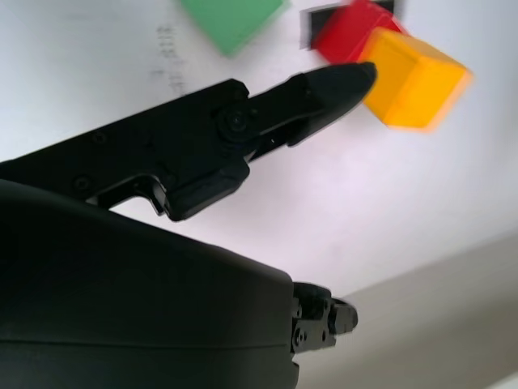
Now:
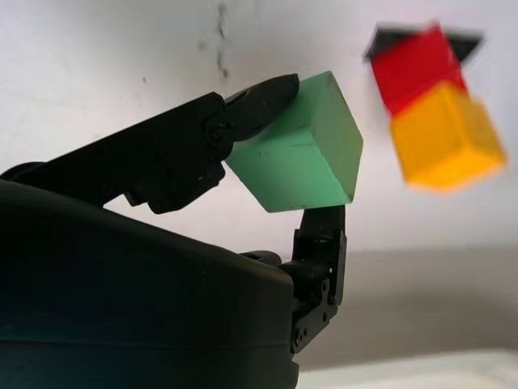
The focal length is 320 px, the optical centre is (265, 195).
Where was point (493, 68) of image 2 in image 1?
[422, 25]
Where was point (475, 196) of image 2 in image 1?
[472, 172]
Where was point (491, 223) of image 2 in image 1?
[503, 201]
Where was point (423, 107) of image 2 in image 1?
[372, 55]
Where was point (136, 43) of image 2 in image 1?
[100, 85]
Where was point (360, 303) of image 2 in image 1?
[414, 341]
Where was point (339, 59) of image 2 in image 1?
[285, 53]
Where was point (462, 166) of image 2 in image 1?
[428, 84]
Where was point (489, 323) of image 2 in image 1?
out of view
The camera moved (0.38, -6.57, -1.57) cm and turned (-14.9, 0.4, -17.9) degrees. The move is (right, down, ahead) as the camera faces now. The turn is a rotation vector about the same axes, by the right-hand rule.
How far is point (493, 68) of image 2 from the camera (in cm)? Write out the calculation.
Same point in image 1: (422, 25)
Lens distortion: small
With the camera's turn undone = (422, 25) rotated by (14.9, -0.4, 17.9) degrees = (513, -27)
Disparity in y = -27 − 68 = -95 px
Pixels from centre = -27 − 195 = -222 px
Depth = (focal length × move down − pixels from centre × move ahead) ÷ disparity = (320 × (-6.57) − (-222) × (-1.57)) ÷ (-95) = (-2102.4 − 348.54) ÷ (-95) = -2450.94 ÷ (-95) = 25.8 cm
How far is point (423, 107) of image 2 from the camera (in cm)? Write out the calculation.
Same point in image 1: (372, 55)
Lens distortion: small
With the camera's turn undone = (372, 55) rotated by (14.9, -0.4, 17.9) degrees = (443, -8)
Disparity in y = -8 − 107 = -115 px
Pixels from centre = -8 − 195 = -203 px
Depth = (focal length × move down − pixels from centre × move ahead) ÷ disparity = (320 × (-6.57) − (-203) × (-1.57)) ÷ (-115) = (-2102.4 − 318.71) ÷ (-115) = -2421.11 ÷ (-115) = 21.1 cm
